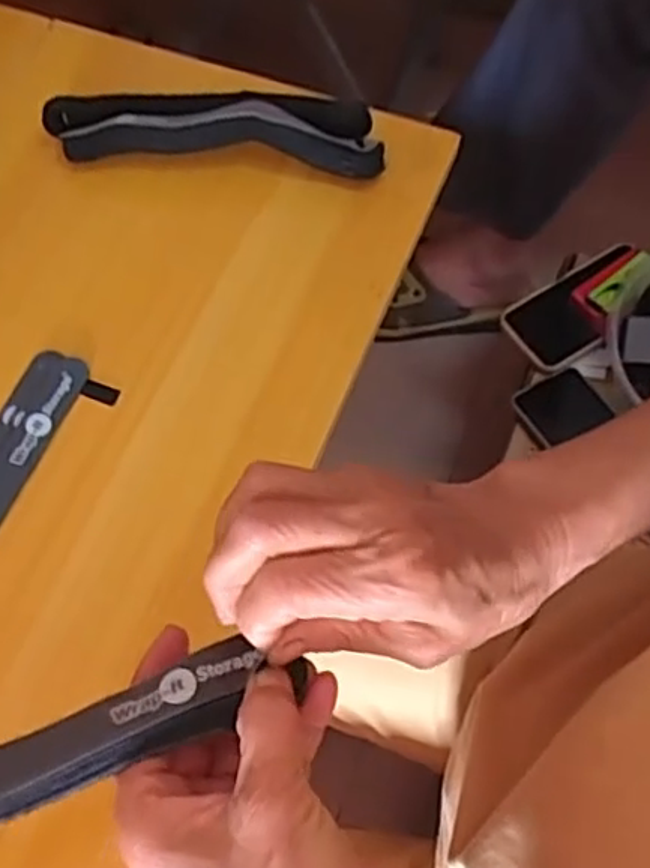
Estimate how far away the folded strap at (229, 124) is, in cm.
52.9
